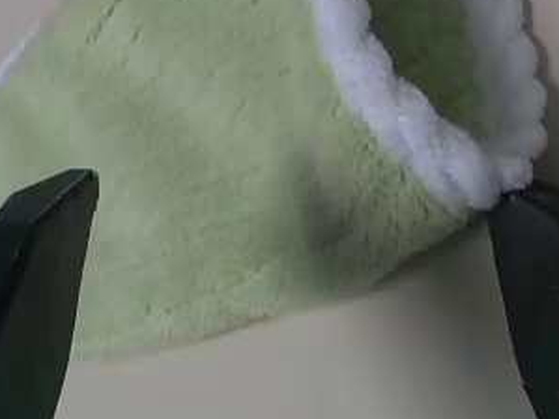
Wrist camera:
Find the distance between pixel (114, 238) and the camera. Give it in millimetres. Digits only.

201

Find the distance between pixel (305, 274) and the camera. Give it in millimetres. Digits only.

151

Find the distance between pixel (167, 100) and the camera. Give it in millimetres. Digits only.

191

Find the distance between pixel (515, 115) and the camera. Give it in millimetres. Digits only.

127

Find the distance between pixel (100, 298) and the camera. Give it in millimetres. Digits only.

203

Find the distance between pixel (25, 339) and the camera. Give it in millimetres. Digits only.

91

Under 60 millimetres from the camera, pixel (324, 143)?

no

